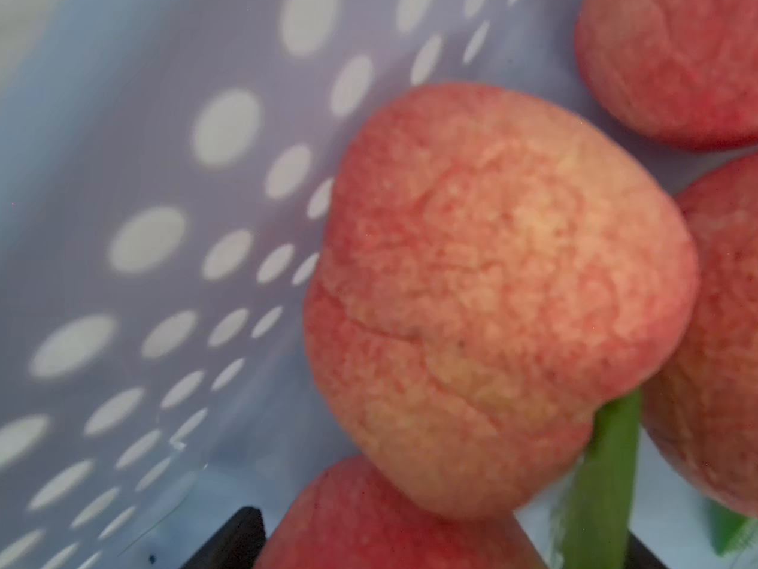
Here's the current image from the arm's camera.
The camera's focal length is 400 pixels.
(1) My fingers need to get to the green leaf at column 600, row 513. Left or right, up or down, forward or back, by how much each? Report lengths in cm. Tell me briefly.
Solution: Should be 2.8 cm to the right, 3.1 cm up and 1.9 cm back.
